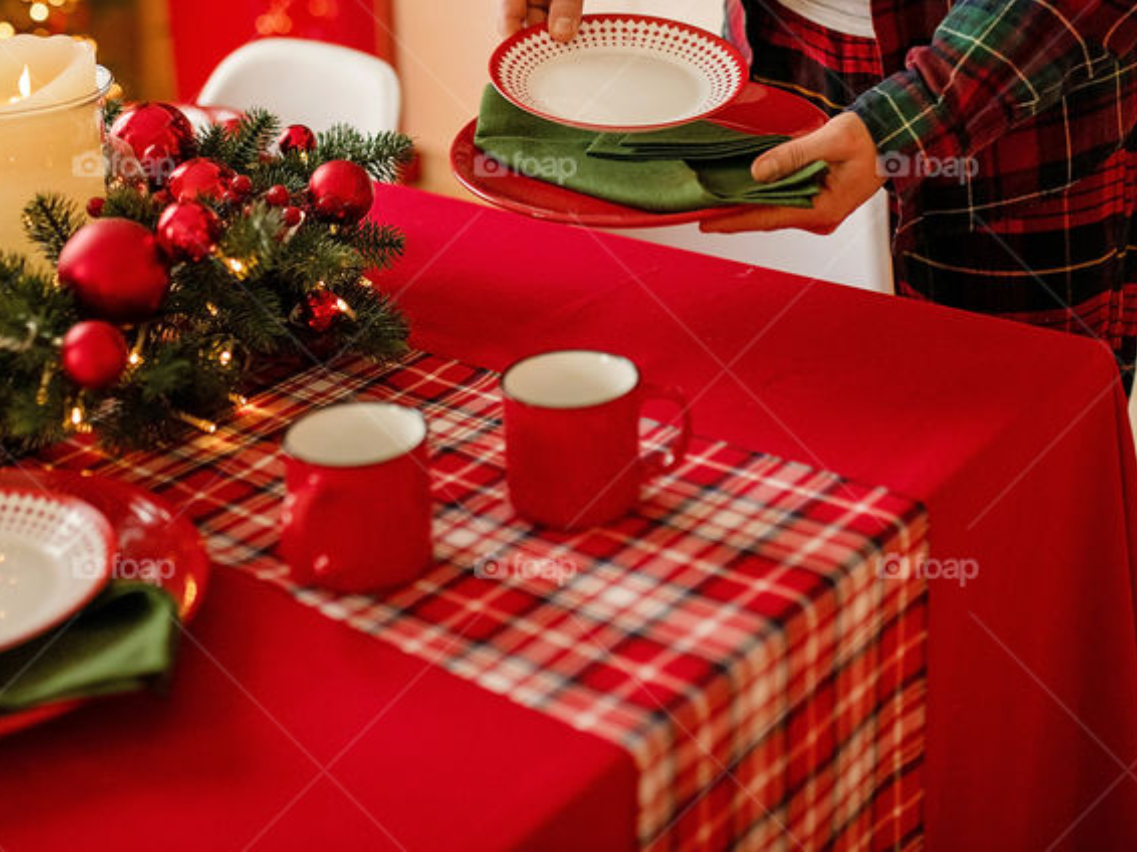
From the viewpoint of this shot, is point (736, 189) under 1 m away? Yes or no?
no

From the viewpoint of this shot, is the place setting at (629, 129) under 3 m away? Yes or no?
yes

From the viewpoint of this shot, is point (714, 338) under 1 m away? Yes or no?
no

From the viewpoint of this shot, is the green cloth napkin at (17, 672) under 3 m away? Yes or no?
yes

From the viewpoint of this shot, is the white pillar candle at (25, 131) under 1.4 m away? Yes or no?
no

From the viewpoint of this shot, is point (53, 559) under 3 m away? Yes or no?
yes

